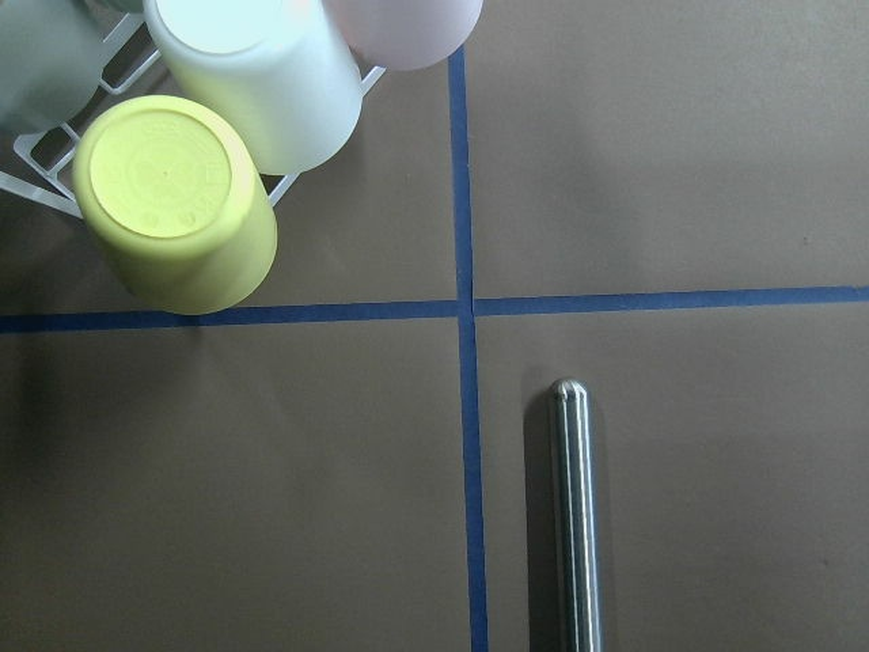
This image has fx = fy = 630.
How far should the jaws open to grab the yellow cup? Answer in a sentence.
In reality, the yellow cup is 5.8 centimetres wide.
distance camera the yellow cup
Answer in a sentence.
The scene depth at the yellow cup is 20.9 centimetres.
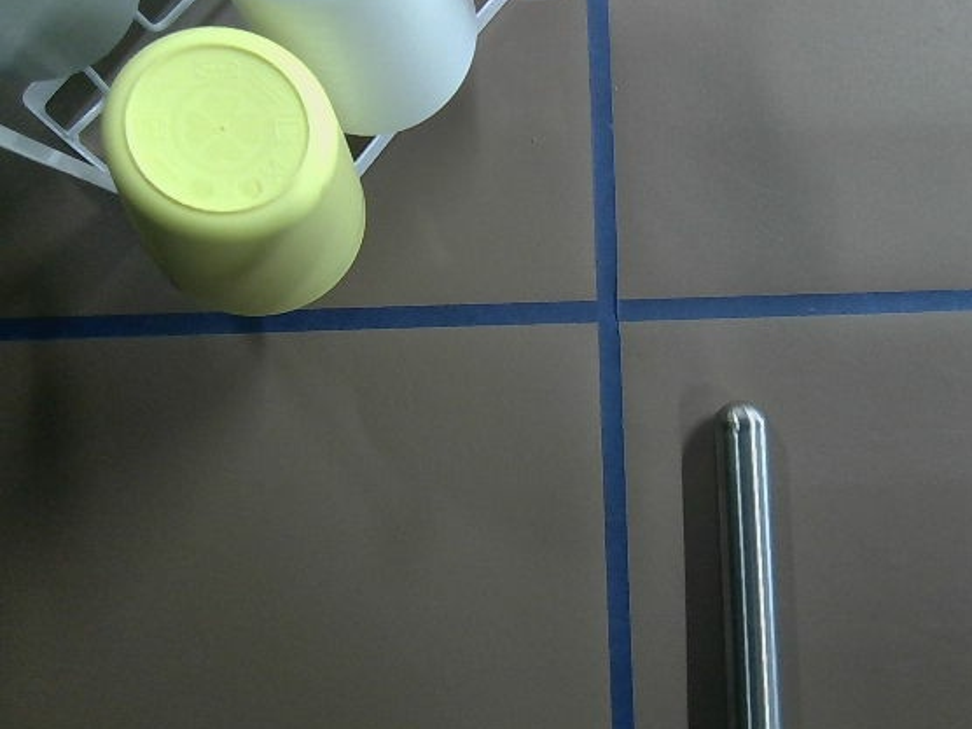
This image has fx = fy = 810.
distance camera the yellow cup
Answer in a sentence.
The scene depth at the yellow cup is 20.7 centimetres.
